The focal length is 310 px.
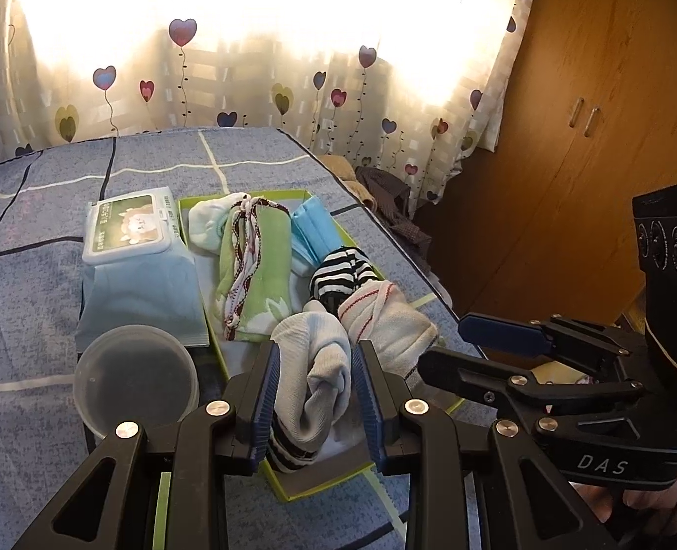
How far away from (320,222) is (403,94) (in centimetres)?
70.7

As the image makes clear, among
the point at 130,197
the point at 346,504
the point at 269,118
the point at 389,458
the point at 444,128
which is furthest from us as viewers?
the point at 444,128

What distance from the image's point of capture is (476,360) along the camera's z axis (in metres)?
0.117

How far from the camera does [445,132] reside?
813mm

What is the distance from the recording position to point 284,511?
5.54 inches

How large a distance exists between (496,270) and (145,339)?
39.43 inches

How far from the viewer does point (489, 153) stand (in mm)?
841

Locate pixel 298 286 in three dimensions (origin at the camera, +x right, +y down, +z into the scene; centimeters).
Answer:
(-3.6, 1.1, 27.3)

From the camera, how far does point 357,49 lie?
0.624m

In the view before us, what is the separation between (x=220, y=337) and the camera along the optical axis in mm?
199

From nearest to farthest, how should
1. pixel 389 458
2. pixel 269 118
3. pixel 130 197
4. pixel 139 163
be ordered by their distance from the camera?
pixel 389 458 < pixel 130 197 < pixel 139 163 < pixel 269 118

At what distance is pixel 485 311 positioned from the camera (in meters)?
0.987

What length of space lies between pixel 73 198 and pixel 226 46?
414mm

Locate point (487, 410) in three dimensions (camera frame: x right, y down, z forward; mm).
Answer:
(136, 121, 233)

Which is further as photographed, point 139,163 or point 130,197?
point 139,163

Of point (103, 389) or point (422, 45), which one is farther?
point (422, 45)

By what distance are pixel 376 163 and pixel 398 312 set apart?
2.797 feet

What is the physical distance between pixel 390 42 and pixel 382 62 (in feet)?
0.218

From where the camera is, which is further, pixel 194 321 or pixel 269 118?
pixel 269 118

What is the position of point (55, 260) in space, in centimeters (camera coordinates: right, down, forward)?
(-27.0, -1.3, 19.9)

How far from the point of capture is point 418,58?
673 mm

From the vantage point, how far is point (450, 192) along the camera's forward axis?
992 mm

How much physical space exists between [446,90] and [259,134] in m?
0.582
